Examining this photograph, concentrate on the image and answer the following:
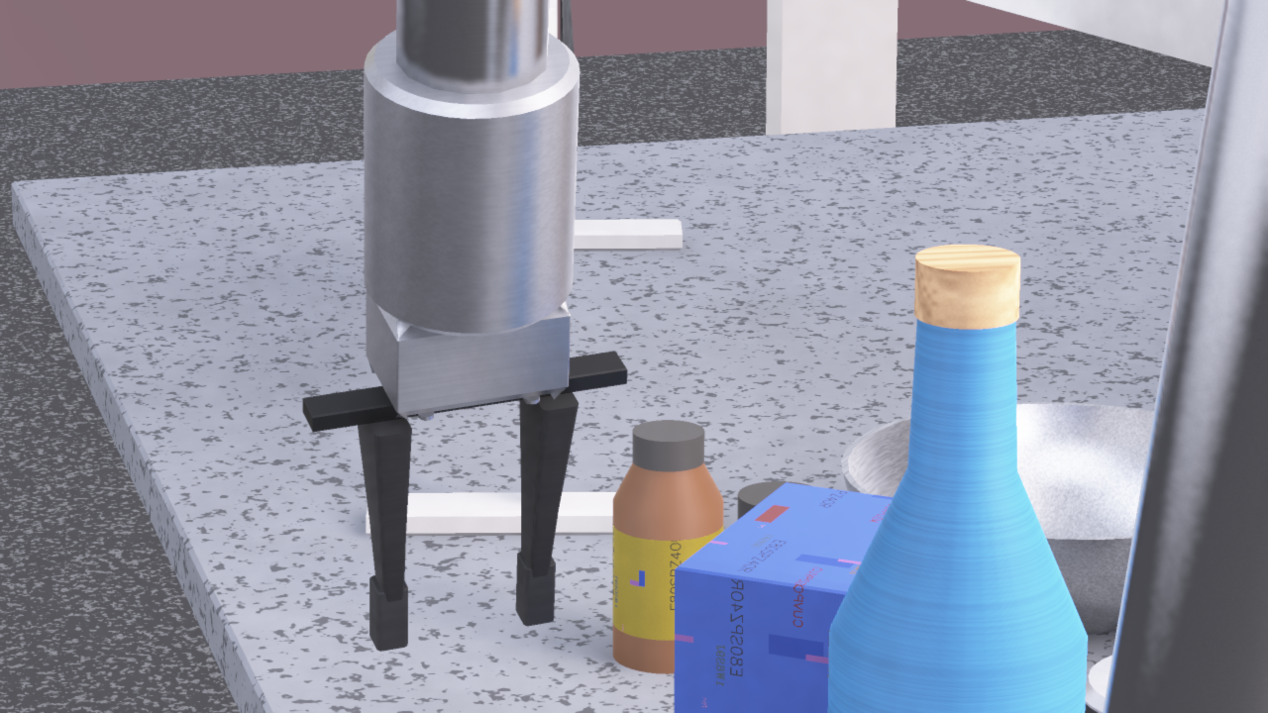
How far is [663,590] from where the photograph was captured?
164.2 cm

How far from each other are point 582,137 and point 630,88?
31.8cm

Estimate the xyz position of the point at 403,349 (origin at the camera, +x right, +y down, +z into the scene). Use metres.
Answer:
(-0.069, -0.002, 1.192)

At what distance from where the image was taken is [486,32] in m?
1.140

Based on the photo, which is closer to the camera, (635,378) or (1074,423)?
(1074,423)

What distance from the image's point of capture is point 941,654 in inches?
44.67

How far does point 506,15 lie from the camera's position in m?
1.139

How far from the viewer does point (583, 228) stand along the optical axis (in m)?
2.306

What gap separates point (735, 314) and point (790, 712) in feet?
3.100

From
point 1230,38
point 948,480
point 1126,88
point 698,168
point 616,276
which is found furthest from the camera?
point 1126,88

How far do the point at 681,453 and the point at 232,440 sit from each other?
39.0 cm

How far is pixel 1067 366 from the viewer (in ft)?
6.825

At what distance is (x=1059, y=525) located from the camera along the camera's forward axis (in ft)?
5.883

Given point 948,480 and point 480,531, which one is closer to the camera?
point 948,480

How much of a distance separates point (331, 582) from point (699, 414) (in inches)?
11.86

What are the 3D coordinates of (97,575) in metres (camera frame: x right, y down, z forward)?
(-0.518, 0.212, 3.836)

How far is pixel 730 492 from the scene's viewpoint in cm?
188.1
